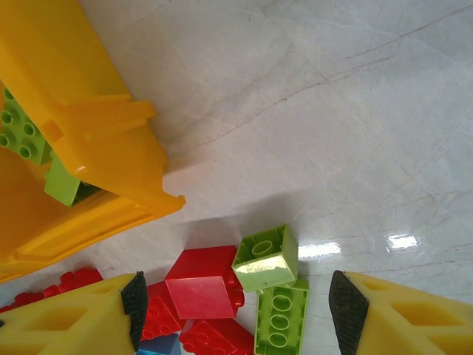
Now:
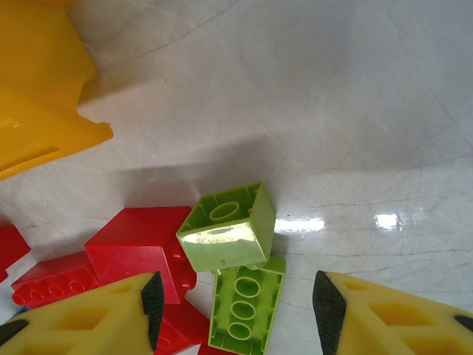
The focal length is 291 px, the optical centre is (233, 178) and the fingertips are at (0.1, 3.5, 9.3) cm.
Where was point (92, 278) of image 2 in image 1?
[162, 304]
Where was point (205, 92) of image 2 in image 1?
[242, 167]
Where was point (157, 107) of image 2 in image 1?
[209, 178]
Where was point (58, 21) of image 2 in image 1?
[146, 132]
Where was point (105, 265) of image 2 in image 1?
[179, 294]
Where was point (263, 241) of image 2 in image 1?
[292, 266]
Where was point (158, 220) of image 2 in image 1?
[213, 257]
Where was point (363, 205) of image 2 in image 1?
[359, 236]
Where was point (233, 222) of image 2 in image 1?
[270, 255]
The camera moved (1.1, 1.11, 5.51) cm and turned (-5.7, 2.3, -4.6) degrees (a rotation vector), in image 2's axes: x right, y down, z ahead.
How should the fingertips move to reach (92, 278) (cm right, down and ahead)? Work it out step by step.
In image 1: (162, 304)
Lens distortion: small
With the camera's turn undone = (162, 304) rotated by (5.7, -2.3, 4.6) degrees = (144, 266)
Parallax in x = 144 − 92 = 52 px
Pixels from centre = 144 − 233 = -89 px
Depth = (focal length × move right − pixels from centre × move ahead) ÷ parallax = (291 × 1.1 − (-89) × 5.51) ÷ 52 = (320.1 − (-490.39)) ÷ 52 = 810.49 ÷ 52 = 15.6 cm
Right of the camera = (x − centre x) × depth ÷ focal length = (92 − 233) × 15.6 ÷ 291 = -7.6 cm
Down from the camera = (y − centre y) × depth ÷ focal length = (278 − 178) × 15.6 ÷ 291 = 5.4 cm
From the fingertips = (right, down, depth) − fingertips = (-7.6, 5.4, 15.6) − (0.1, 3.5, 9.3) = (-7.7, 1.9, 6.3) cm
Between the fingers? no
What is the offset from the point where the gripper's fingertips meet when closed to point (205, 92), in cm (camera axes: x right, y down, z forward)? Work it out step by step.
In image 1: (242, 167)
Lens distortion: small
With the camera's turn undone = (242, 167) rotated by (5.7, -2.3, 4.6) degrees = (232, 138)
Parallax in y = 138 − 92 = 46 px
Pixels from centre = 138 − 178 = -40 px
Depth = (focal length × move down − pixels from centre × move ahead) ÷ parallax = (291 × 1.11 − (-40) × 5.51) ÷ 46 = (323.01 − (-220.4)) ÷ 46 = 543.41 ÷ 46 = 11.8 cm
Right of the camera = (x − centre x) × depth ÷ focal length = (205 − 233) × 11.8 ÷ 291 = -1.1 cm
Down from the camera = (y − centre y) × depth ÷ focal length = (92 − 178) × 11.8 ÷ 291 = -3.5 cm
From the fingertips = (right, down, depth) − fingertips = (-1.1, -3.5, 11.8) − (0.1, 3.5, 9.3) = (-1.2, -7.0, 2.5) cm
Between the fingers? no
